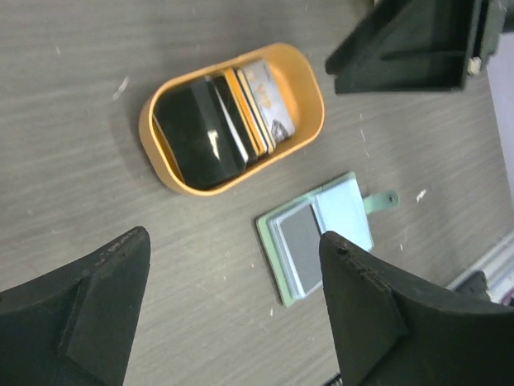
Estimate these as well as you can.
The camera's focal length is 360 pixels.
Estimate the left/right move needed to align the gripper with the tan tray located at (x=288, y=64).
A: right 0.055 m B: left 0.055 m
A: right 0.055 m
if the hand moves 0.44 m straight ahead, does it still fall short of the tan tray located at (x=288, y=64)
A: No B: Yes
A: No
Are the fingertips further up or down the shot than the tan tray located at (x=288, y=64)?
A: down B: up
A: down
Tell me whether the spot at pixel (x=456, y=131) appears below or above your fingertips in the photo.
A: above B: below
A: above
